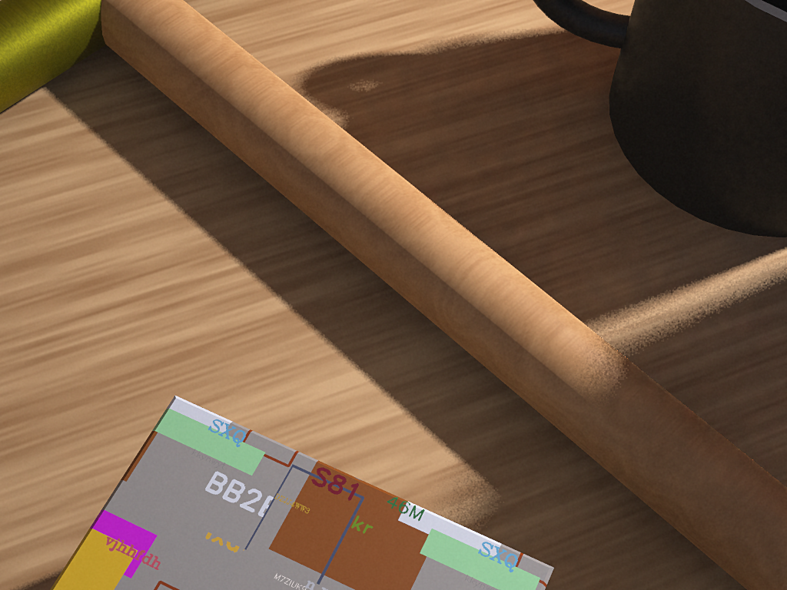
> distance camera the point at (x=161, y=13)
0.378 m.
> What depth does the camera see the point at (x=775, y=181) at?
0.357 m.
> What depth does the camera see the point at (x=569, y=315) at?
0.333 m.
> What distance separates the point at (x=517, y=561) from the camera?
0.255 m.
